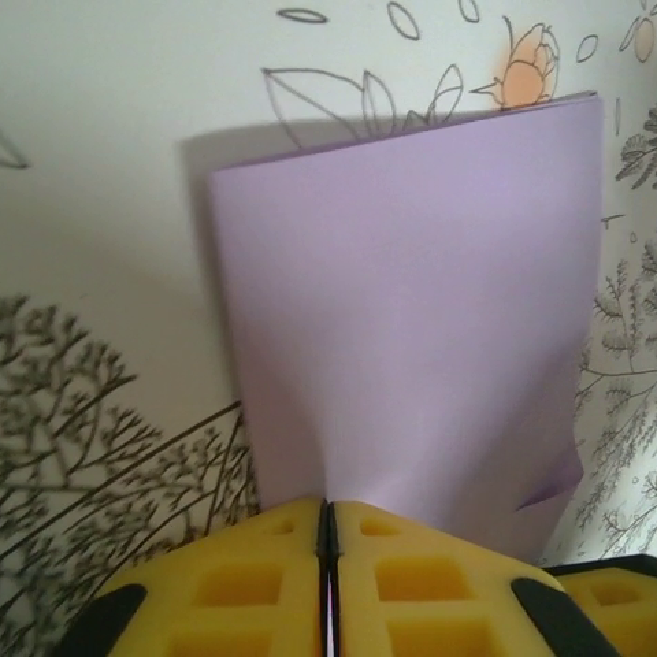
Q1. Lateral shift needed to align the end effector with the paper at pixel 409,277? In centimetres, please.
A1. Right: 1.4cm.

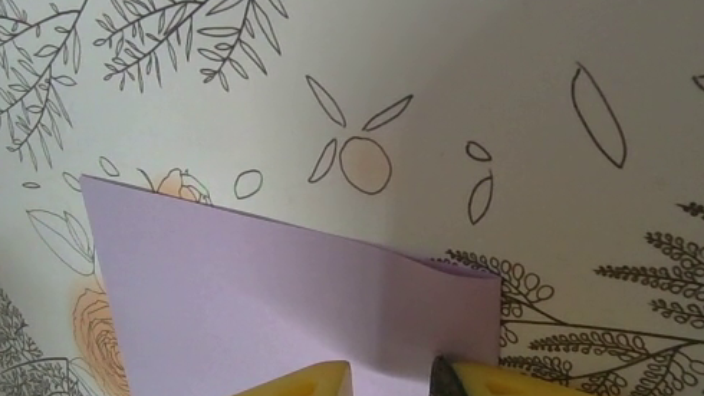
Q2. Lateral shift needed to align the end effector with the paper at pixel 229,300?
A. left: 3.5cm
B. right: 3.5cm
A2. A. left: 3.5cm

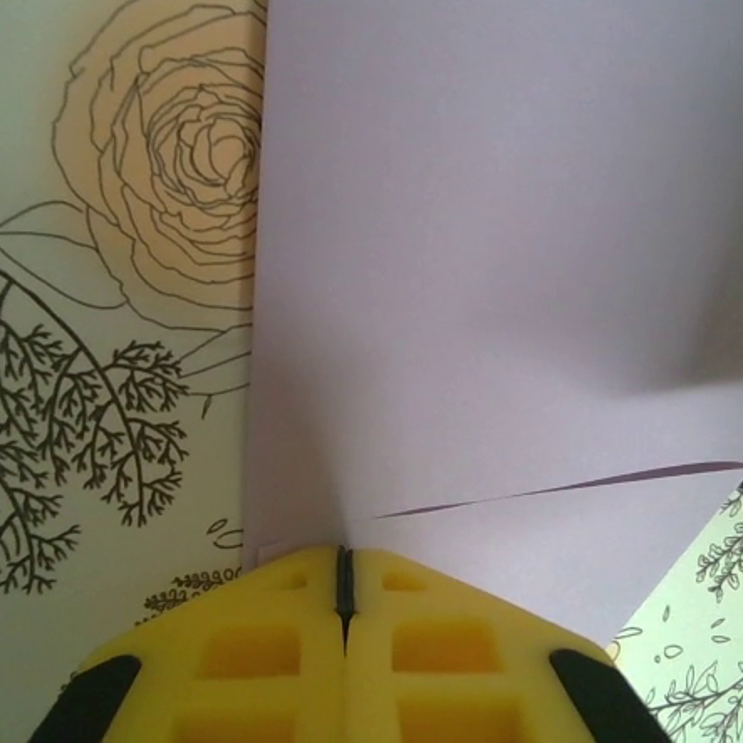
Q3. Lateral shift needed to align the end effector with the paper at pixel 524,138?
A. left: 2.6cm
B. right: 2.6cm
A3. B. right: 2.6cm

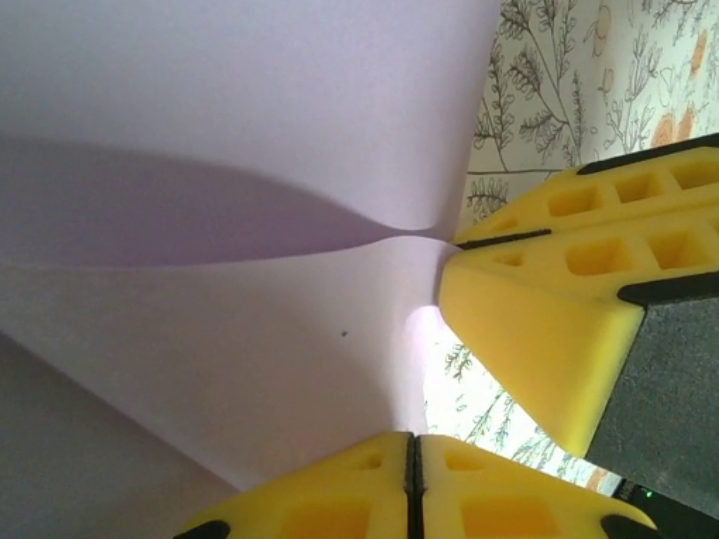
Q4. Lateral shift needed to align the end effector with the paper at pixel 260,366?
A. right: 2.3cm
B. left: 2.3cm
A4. B. left: 2.3cm

